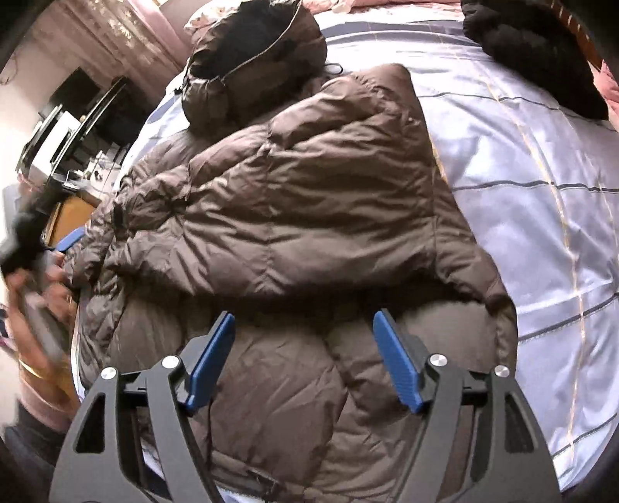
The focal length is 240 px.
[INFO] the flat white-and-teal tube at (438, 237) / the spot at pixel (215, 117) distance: No flat white-and-teal tube visible
